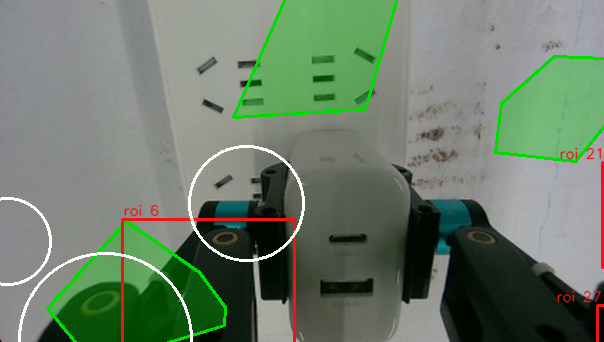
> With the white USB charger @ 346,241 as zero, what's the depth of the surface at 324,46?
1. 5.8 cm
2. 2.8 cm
2. 2.8 cm
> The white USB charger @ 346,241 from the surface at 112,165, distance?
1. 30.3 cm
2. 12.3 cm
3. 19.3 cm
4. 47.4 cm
2. 12.3 cm
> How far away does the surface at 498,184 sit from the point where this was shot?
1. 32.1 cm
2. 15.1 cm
2. 15.1 cm
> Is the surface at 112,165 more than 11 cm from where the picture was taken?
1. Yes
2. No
1. Yes
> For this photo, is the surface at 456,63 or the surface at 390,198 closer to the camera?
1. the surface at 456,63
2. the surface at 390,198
2. the surface at 390,198
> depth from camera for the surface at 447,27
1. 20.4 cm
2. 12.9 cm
2. 12.9 cm
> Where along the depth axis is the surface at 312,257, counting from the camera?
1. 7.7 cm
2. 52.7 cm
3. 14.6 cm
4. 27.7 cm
1. 7.7 cm
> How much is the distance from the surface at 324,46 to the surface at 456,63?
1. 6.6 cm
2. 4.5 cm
1. 6.6 cm
